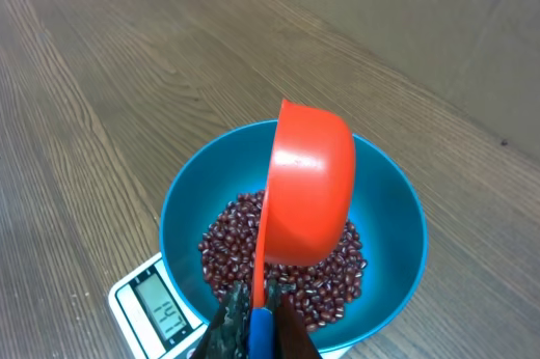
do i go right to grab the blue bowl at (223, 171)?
nope
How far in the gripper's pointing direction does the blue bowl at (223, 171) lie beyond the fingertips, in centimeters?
17.9 cm.
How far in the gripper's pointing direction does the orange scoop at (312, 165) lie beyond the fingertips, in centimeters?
Something like 3.6 cm.
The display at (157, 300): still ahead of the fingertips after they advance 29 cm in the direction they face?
nope
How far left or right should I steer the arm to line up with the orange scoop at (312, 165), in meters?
Best guess: 0.016 m right.
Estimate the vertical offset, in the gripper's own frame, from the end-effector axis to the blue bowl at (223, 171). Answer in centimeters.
You'd move 3.1 cm down.
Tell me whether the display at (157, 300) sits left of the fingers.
yep
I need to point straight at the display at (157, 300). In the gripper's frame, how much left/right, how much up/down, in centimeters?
Move the gripper 8.8 cm left and 12.5 cm down.
